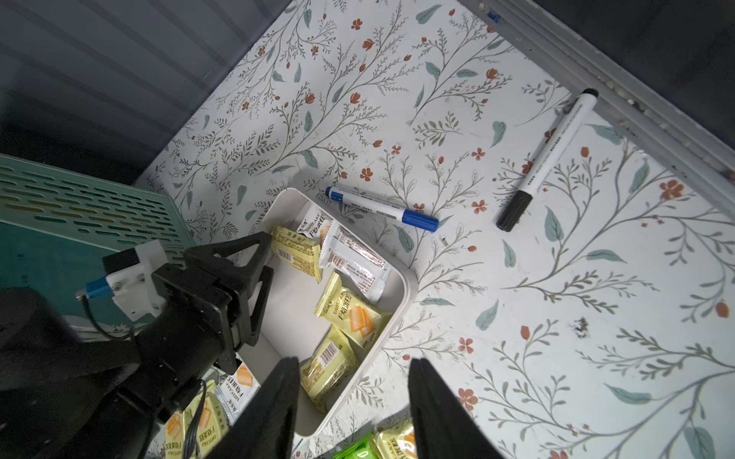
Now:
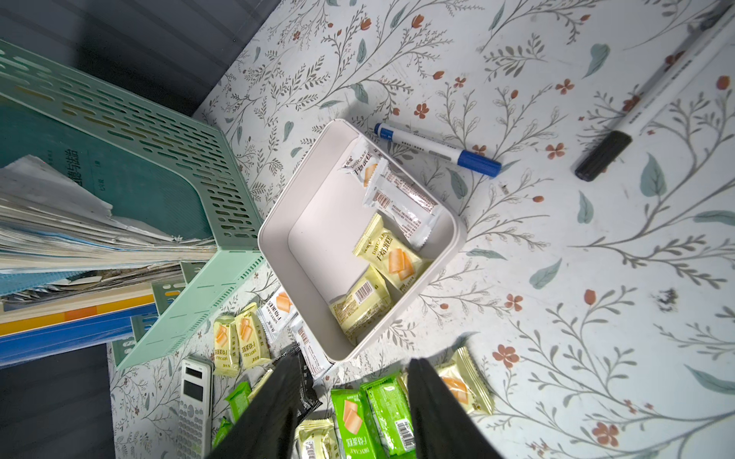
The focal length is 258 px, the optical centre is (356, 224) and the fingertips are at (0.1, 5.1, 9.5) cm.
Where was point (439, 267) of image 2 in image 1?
[398, 319]
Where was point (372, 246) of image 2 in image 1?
[333, 306]
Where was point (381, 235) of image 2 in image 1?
[341, 294]
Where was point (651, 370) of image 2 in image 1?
[581, 392]
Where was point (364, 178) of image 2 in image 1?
[319, 240]
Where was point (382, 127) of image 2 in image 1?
[332, 191]
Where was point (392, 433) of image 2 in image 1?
out of view
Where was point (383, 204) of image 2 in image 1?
[338, 264]
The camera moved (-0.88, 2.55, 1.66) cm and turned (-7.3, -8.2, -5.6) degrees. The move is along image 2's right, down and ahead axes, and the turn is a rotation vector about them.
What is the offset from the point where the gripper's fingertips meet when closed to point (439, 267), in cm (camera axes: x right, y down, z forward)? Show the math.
Match in image 1: (398, 319)
Lens distortion: small, but non-square pixels can throw off triangulation
Depth by eye: about 24.1 cm
Right of the camera: about 7.8 cm
Down from the camera: about 3.8 cm
Offset = (right, down, depth) - fingertips = (7.8, 3.8, 24.1) - (0.1, 5.1, 9.5) = (7.7, -1.3, 14.6) cm
Between the fingers? no
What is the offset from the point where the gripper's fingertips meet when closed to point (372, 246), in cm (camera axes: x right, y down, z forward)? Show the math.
Match in image 1: (333, 306)
Lens distortion: small, but non-square pixels can throw off triangulation
Depth by eye: about 29.1 cm
Right of the camera: about 1.8 cm
Down from the camera: about 2.3 cm
Offset = (right, down, depth) - fingertips = (1.8, 2.3, 29.1) - (0.1, 5.1, 9.5) = (1.7, -2.8, 19.6) cm
Between the fingers? no
